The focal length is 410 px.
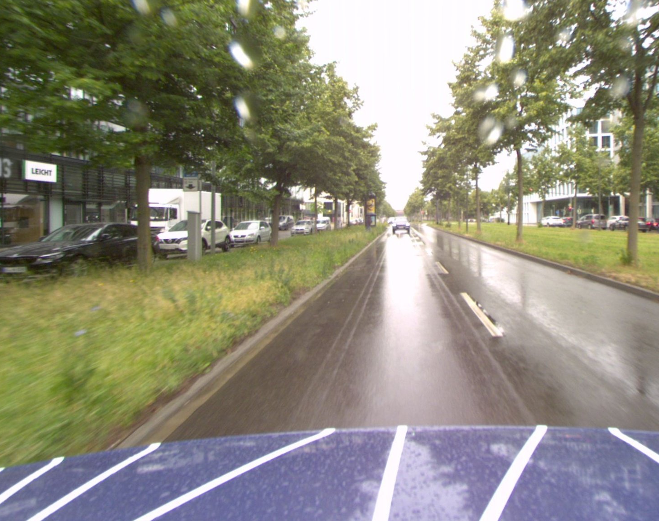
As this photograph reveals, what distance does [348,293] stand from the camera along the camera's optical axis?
941 centimetres

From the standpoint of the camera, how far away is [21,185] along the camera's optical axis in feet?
86.4

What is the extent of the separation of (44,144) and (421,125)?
17482mm

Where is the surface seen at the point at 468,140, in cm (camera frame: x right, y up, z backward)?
(655, 550, -1781)

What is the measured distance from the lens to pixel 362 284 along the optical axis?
1037 centimetres

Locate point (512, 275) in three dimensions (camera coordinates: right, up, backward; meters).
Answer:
(4.69, -0.40, -9.82)

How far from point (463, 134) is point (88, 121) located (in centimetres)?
1512

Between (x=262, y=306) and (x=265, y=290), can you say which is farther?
(x=265, y=290)

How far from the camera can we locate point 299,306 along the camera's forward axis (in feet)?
27.2

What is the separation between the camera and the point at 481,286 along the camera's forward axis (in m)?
8.81

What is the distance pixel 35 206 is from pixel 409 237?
99.9ft

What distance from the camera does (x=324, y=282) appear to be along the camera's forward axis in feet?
35.0

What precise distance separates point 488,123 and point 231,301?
15955 mm

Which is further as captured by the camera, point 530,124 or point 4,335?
point 530,124

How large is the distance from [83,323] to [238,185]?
11.7 metres

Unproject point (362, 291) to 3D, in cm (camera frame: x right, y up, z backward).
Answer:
(84, -69, -936)

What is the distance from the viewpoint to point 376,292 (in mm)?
9237

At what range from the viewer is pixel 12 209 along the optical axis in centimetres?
2587

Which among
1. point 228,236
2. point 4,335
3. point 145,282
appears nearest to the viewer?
point 4,335

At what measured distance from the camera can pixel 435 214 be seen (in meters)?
67.1

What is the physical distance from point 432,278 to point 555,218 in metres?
44.5

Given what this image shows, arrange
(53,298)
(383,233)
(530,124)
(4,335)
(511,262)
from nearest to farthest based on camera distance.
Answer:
(4,335)
(53,298)
(511,262)
(530,124)
(383,233)
